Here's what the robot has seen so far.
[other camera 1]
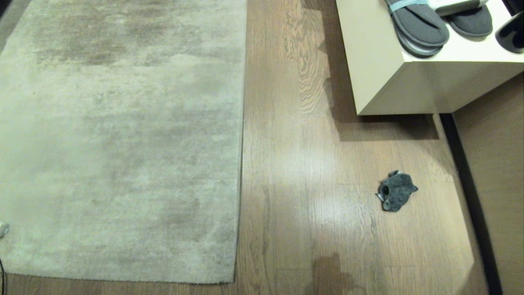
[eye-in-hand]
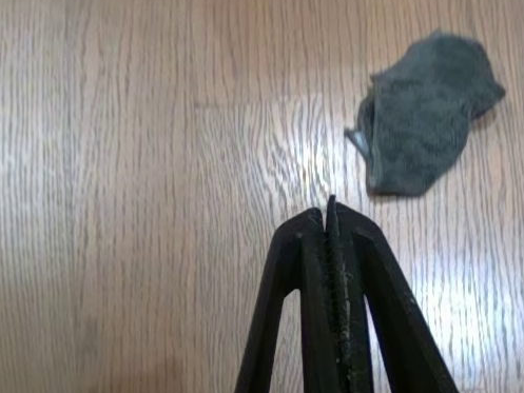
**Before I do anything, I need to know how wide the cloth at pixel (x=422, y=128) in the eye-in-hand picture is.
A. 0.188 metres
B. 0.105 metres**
B

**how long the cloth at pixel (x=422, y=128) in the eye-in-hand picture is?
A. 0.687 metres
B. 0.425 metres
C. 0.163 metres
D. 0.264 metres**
C

